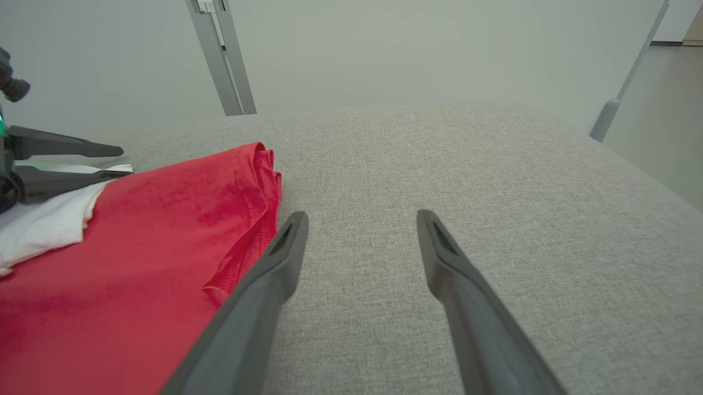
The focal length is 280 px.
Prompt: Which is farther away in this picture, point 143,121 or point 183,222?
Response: Point 143,121

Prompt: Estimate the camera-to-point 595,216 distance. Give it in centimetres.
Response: Approx. 20.5 cm

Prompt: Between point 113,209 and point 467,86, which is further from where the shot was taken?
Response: Point 467,86

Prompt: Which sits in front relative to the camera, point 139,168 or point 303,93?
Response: Point 139,168

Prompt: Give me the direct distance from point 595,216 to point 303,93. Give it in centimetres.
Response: Approx. 61.0 cm

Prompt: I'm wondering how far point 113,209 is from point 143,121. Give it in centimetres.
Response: Approx. 61.9 cm

